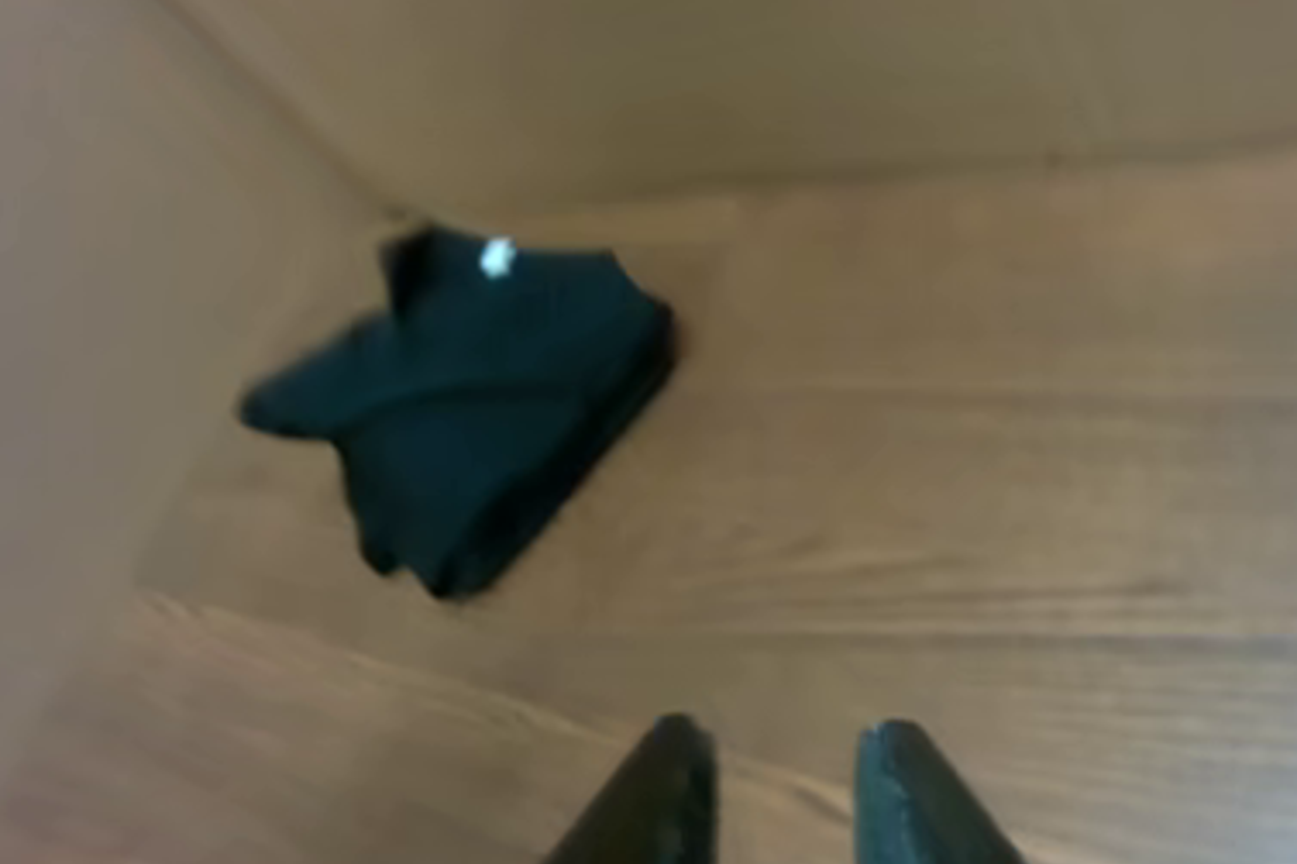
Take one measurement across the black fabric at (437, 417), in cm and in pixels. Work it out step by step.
Real span ≈ 23.6 cm
Opposite edges: (351, 508), (596, 251)
Span in the image = √((596 - 351)² + (508 - 251)²) = 355 px
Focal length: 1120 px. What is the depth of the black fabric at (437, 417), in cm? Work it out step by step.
Depth = focal length × real span / span in the image = 1120 × 23.6 / 355 = 74.5 cm
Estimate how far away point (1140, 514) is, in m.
0.52
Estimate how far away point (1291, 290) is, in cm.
54.1
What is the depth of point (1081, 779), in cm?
46.6
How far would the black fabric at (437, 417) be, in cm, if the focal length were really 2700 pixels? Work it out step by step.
Depth = focal length × real span / span in the image = 2700 × 23.6 / 355 = 179.5 cm
